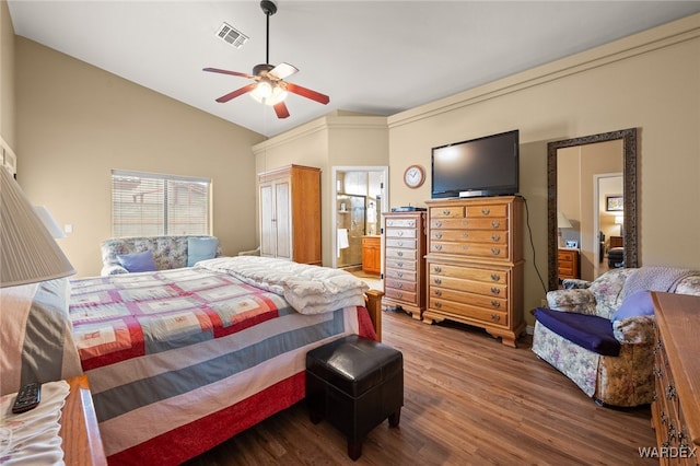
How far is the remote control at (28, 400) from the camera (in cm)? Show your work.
Opposite edges: (25, 385), (25, 412)
True size across the view ≈ 8.0 cm
Size in pixels = 412 − 385 = 27 px
Focal length ≈ 290 px
Depth = focal length × true size / size in pixels = 290 × 8.0 / 27 = 85.9 cm
